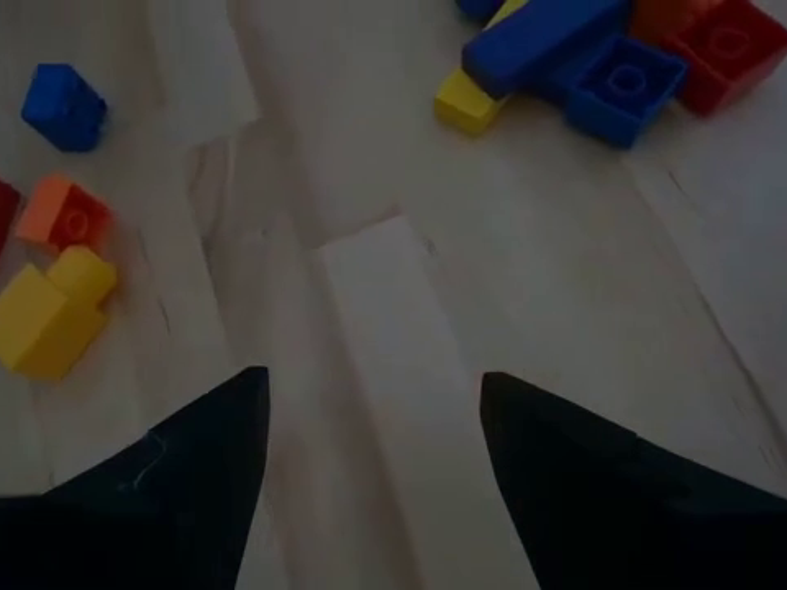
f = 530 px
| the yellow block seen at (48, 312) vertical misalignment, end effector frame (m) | down 0.029 |
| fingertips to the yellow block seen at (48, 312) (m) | 0.175 |
